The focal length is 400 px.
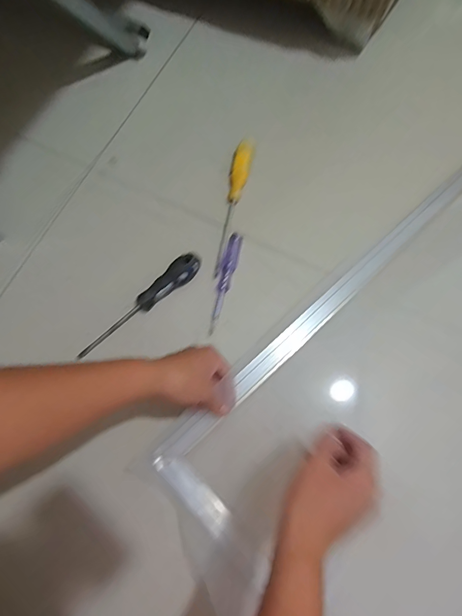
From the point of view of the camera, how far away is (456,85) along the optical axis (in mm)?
761

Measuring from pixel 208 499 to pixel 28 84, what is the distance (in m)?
0.738

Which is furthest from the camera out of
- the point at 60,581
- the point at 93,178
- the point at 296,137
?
the point at 296,137

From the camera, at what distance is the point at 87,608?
0.464 metres

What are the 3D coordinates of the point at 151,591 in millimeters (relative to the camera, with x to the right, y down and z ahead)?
(-92, 328, 461)

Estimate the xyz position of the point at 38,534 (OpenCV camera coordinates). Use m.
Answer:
(-0.234, 0.275, 0.484)

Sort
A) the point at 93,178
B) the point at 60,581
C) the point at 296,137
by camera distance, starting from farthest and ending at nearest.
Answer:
1. the point at 296,137
2. the point at 93,178
3. the point at 60,581

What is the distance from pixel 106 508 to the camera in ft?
1.600

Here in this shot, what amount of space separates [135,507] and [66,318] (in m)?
0.297

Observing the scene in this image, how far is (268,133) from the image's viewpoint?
27.51 inches

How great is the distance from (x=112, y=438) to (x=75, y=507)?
0.301 feet

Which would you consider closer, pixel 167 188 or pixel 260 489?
pixel 260 489

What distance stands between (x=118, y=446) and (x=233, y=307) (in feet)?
0.781

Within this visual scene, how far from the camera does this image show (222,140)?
67.3 cm

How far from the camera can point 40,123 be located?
2.157ft

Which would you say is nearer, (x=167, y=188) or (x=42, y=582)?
(x=42, y=582)

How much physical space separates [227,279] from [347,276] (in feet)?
0.552

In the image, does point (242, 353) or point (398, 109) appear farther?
point (398, 109)

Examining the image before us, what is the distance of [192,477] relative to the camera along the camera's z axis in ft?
1.580

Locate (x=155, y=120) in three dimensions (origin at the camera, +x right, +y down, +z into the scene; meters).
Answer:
(-0.128, -0.320, 0.679)

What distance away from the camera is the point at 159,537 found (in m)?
0.473

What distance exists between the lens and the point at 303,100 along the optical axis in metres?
0.711

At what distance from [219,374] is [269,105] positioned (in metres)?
0.503
